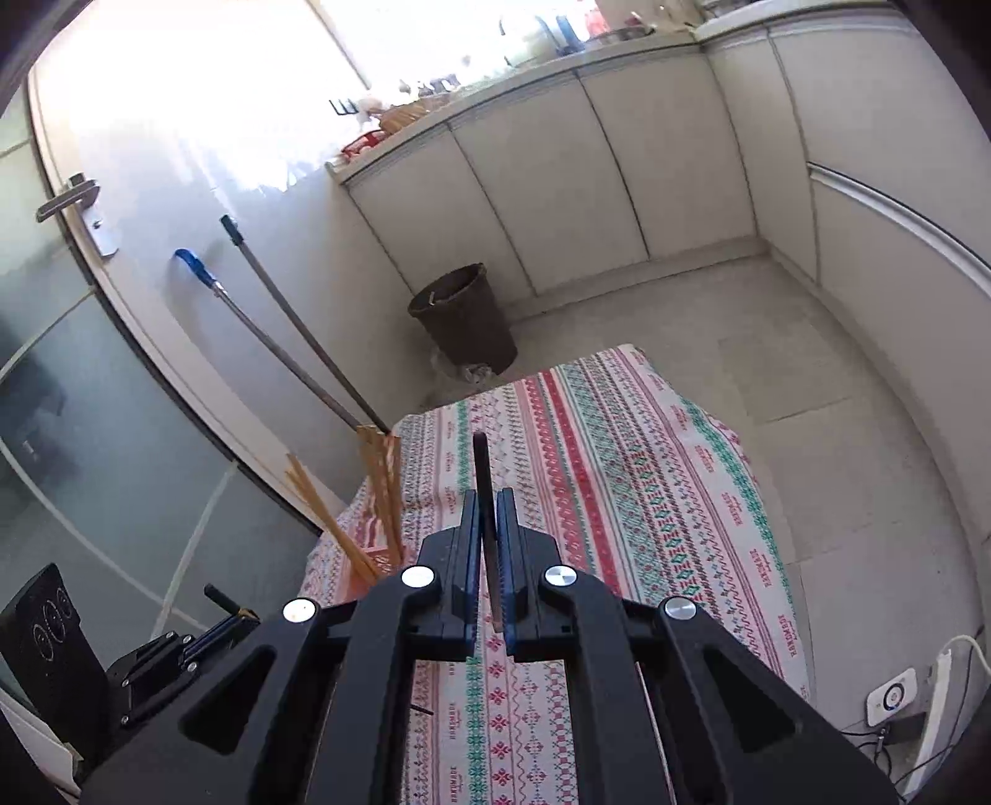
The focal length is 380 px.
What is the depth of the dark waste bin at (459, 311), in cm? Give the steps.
Physical span ~ 21.2 cm
Opposite edges: (433, 338), (501, 312)
Span in pixels = sqrt((501 - 433)**2 + (338 - 312)**2) = 73 px
Distance = focal length * physical span / span in pixels = 380 * 21.2 / 73 = 110.4 cm
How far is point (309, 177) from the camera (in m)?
0.894
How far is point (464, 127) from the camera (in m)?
0.874
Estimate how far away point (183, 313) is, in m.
0.516
